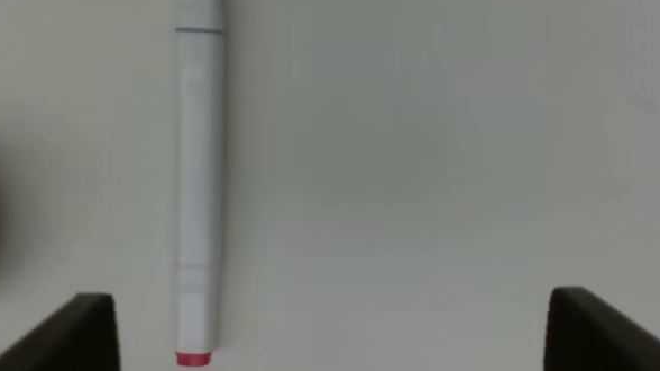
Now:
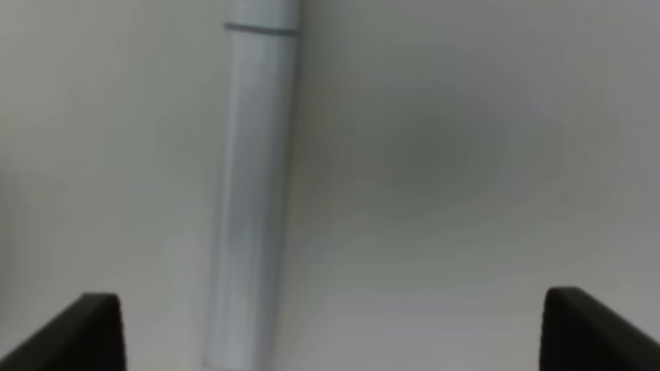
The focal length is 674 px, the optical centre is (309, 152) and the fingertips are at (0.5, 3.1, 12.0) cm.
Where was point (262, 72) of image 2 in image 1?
[200, 64]
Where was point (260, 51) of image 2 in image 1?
[198, 46]
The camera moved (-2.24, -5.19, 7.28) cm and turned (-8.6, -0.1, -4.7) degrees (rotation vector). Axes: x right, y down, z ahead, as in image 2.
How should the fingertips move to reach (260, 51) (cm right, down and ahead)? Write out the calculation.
Match in image 1: (198, 46)
Lens distortion: small
Corrected for the turn = (198, 46) rotated by (8.6, 0.1, 4.7) degrees = (209, -70)
Shift in y = -70 - 51 = -121 px
Pixels from centre = -70 - 152 = -222 px
Depth = (focal length × move down - pixels from centre × move ahead) / shift = (674 × (-5.19) - (-222) × 7.28) / (-121) = (-3498.06 - (-1616.16)) / (-121) = -1881.9 / (-121) = 15.6 cm
Right of the camera = (x - centre x) × depth / focal length = (260 - 309) × 15.6 / 674 = -1.1 cm
Down from the camera = (y - centre y) × depth / focal length = (51 - 152) × 15.6 / 674 = -2.3 cm
Offset = (right, down, depth) - fingertips = (-1.1, -2.3, 15.6) - (0.5, 3.1, 12.0) = (-1.6, -5.4, 3.6) cm
If I closed now, would that point be between the fingertips? no
